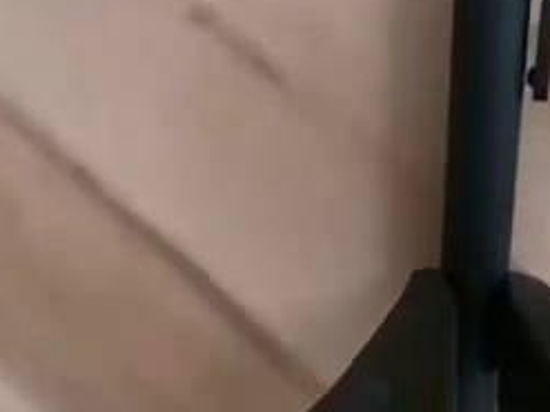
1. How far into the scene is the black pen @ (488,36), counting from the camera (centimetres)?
Approximately 9.0 cm.
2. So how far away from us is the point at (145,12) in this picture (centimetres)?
Approximately 10.7 cm.
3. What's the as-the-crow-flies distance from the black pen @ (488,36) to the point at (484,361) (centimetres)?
Approximately 4.2 cm.
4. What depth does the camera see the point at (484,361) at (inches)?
Approximately 3.5 in.
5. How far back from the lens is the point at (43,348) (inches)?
Approximately 5.1 in.
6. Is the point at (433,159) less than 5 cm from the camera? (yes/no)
No.
